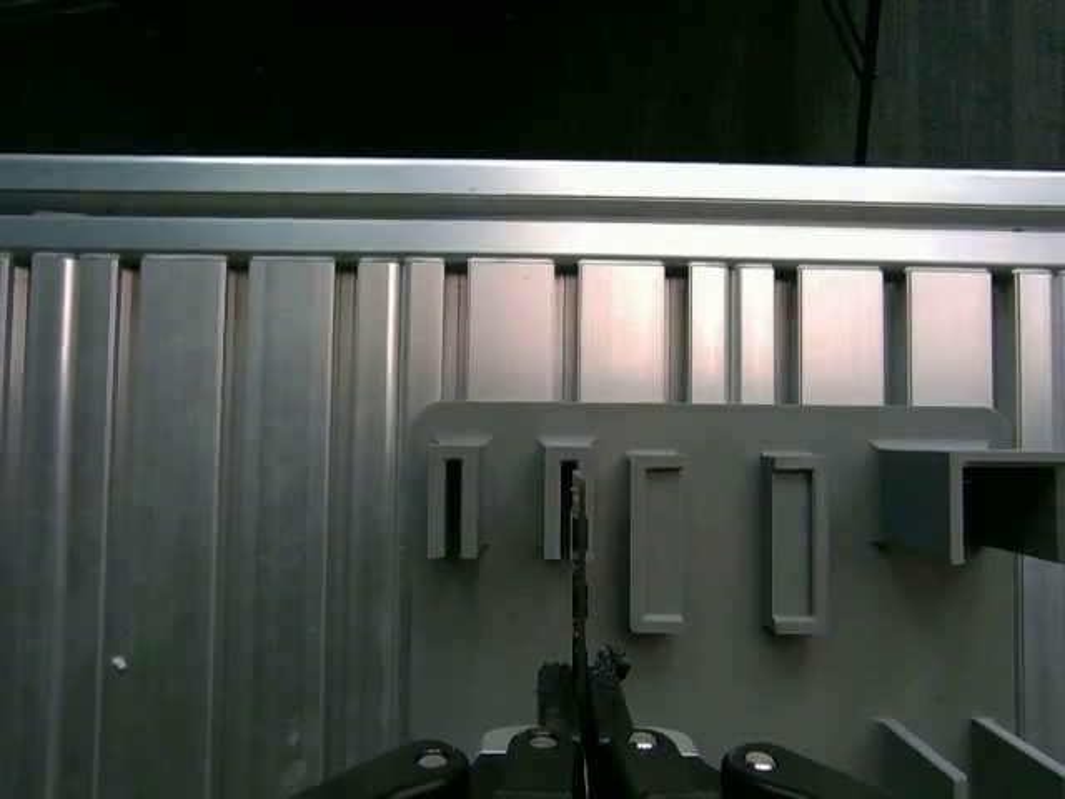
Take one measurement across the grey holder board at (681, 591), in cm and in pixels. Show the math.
True size ~ 21.0 cm
Edges: (410, 588), (1014, 595)
Size in pixels = sqrt((1014 - 410)**2 + (595 - 588)**2) = 604 px
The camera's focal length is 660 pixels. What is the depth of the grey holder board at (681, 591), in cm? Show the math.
Depth = focal length * true size / size in pixels = 660 * 21.0 / 604 = 22.9 cm
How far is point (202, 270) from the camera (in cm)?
23.4
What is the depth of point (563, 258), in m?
0.236
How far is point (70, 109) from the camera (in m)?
1.051
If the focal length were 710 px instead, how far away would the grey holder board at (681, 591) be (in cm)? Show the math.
Depth = focal length * true size / size in pixels = 710 * 21.0 / 604 = 24.7 cm
